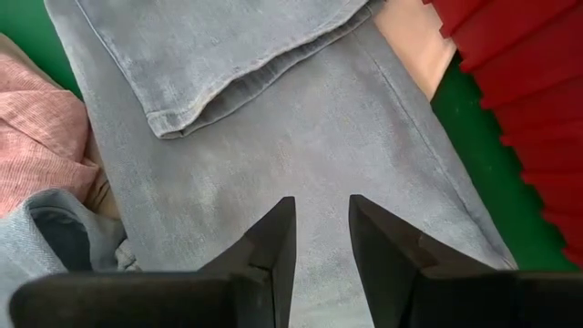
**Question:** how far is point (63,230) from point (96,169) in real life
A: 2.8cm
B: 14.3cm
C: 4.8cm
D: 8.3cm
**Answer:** C

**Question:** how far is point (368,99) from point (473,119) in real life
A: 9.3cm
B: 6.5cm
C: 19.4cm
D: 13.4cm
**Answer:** A

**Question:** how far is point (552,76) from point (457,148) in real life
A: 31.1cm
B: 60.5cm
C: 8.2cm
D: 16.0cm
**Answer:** C

